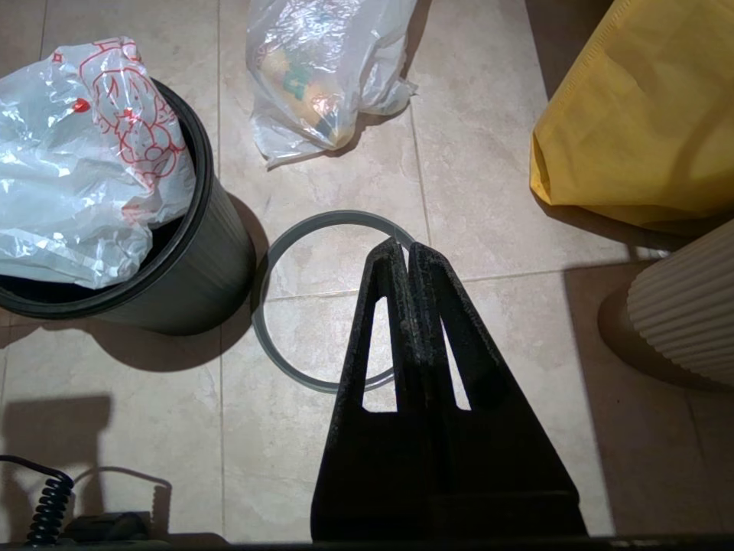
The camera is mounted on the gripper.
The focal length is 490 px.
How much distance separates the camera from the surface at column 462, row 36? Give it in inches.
30.6 inches
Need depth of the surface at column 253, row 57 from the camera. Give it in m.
0.723 meters
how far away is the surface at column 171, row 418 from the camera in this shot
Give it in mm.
649 millimeters
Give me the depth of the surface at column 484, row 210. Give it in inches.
27.7 inches
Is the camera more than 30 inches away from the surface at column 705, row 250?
no
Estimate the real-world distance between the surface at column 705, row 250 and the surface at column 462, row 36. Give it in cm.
51.0 centimeters
